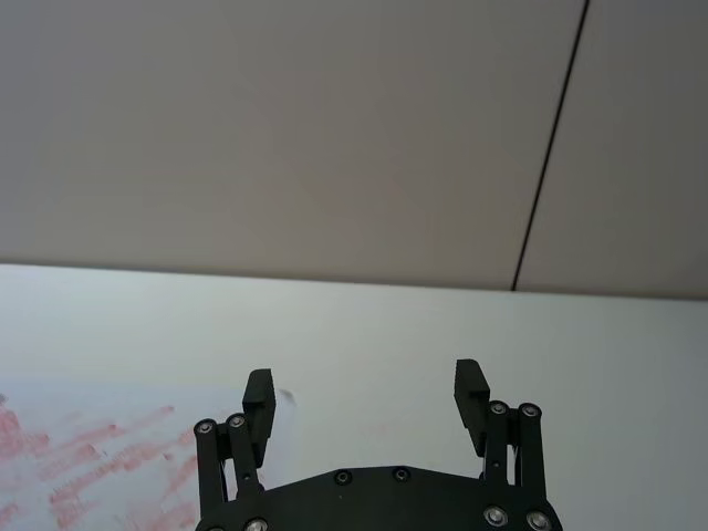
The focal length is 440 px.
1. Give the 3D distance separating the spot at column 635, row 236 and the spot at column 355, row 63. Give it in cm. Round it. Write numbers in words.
thirty-one centimetres
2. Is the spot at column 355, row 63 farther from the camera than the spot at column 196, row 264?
no
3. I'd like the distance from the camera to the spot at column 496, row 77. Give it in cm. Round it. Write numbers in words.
thirty-five centimetres
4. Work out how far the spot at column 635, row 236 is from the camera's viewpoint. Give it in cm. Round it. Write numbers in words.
forty-one centimetres
